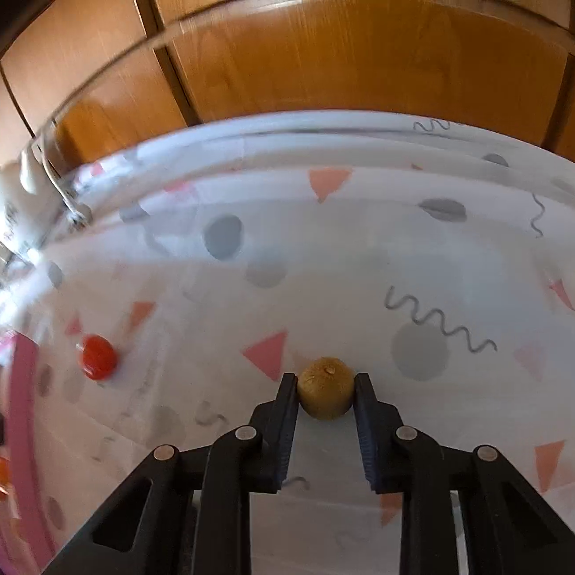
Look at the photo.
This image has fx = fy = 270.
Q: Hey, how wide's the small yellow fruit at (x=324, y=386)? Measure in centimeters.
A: 2.4 centimeters
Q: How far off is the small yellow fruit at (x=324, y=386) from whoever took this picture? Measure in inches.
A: 4.2 inches
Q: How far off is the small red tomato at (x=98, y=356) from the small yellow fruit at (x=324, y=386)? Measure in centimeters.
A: 14.4 centimeters
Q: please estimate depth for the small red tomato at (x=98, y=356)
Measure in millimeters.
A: 126 millimeters
